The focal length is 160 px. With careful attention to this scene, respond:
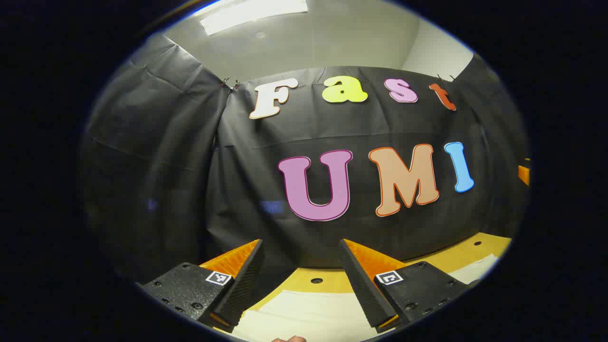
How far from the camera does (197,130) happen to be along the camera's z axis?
2.073 feet

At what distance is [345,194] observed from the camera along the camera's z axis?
580 millimetres

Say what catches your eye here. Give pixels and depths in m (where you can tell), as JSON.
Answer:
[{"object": "black wall", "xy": [247, 180], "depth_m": 0.683}, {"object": "bright light panel", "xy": [252, 12]}, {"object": "table", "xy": [332, 281], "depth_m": 0.488}, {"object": "trousers", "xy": [314, 311]}]

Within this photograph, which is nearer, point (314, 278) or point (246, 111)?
point (314, 278)

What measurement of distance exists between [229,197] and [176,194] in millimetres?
277

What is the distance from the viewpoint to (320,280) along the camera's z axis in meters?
0.508

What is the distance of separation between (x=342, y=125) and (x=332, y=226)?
0.489 meters

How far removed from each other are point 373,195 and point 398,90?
2.205 feet

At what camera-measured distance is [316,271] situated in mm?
585

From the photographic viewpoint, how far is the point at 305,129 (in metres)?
0.656

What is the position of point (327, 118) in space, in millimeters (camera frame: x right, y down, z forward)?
(110, -284, 628)

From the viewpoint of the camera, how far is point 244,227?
66.3 cm

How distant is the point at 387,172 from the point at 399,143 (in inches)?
6.27

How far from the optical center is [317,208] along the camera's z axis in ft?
1.951

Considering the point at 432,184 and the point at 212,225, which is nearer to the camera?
the point at 432,184

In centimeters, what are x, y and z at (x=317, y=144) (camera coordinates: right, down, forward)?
(5.9, -14.2, 63.0)

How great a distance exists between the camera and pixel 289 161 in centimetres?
64.6
